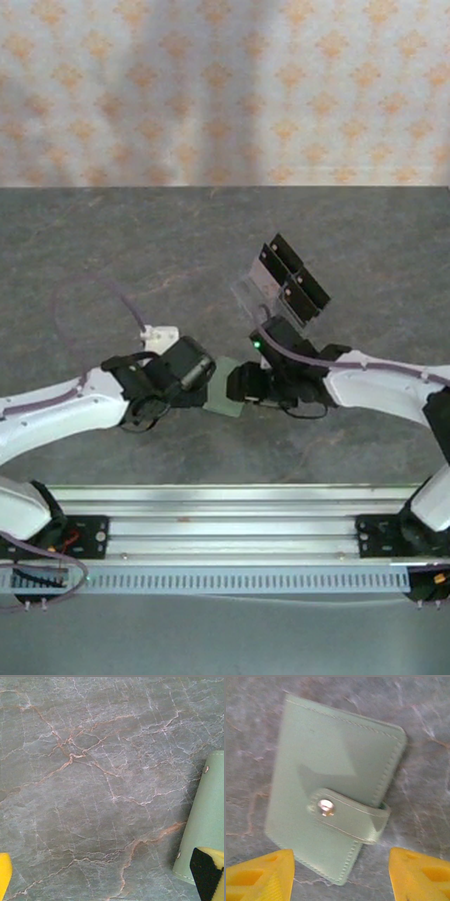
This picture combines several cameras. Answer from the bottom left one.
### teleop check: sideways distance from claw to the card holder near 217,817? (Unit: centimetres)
Right 9.0 cm

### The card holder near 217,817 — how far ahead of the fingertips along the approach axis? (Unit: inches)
1.9 in

